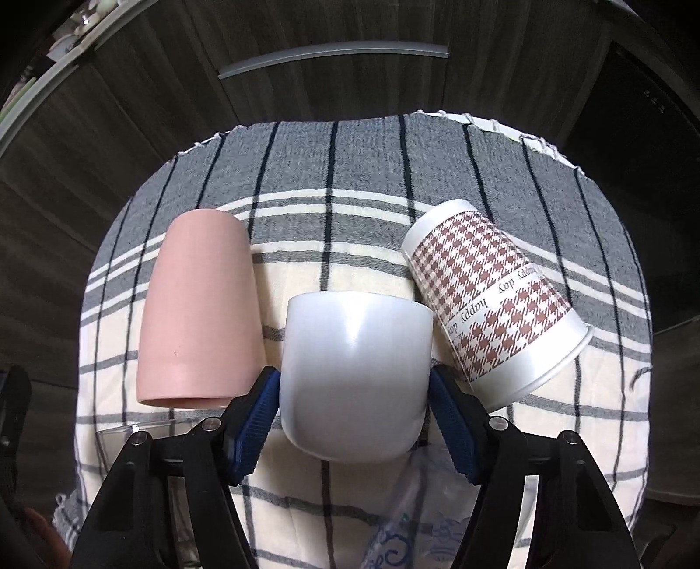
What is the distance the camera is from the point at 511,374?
8.5cm

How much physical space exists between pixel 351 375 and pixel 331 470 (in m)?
0.088

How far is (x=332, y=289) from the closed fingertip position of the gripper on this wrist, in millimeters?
60

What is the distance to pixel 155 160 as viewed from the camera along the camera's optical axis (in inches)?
27.38

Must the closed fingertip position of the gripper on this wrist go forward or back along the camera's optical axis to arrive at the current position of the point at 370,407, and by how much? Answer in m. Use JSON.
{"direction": "back", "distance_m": 0.042}

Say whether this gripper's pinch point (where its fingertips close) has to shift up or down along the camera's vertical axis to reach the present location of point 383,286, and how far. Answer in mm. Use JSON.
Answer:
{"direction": "up", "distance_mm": 45}

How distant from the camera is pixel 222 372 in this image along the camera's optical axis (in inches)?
3.90

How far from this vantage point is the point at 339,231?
0.180m

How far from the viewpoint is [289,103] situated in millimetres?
587

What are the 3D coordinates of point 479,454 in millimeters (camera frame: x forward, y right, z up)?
(61, 35, -43)

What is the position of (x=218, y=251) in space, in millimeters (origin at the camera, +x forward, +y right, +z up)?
(123, -69, 25)

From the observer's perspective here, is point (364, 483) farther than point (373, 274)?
No

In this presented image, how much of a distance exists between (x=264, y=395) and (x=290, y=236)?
0.122 metres

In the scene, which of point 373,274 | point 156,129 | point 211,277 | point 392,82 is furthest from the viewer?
point 156,129

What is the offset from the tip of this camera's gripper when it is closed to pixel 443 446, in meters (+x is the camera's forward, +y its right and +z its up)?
(0.003, 0.050, -0.047)

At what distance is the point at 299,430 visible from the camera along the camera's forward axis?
0.092 m

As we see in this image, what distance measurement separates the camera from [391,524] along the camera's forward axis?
11.9 centimetres

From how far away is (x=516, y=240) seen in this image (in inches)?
6.54

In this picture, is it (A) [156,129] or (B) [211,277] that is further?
(A) [156,129]

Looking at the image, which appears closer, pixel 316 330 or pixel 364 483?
pixel 316 330

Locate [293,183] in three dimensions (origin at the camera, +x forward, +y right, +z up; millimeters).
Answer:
(198, -49, 94)

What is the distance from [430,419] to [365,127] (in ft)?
0.799

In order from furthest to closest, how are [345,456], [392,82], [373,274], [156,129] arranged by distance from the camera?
[156,129], [392,82], [373,274], [345,456]

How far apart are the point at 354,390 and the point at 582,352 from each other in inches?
6.64

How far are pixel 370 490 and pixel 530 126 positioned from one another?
2.986 feet

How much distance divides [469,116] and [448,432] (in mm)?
285

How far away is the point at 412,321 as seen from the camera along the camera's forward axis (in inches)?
3.78
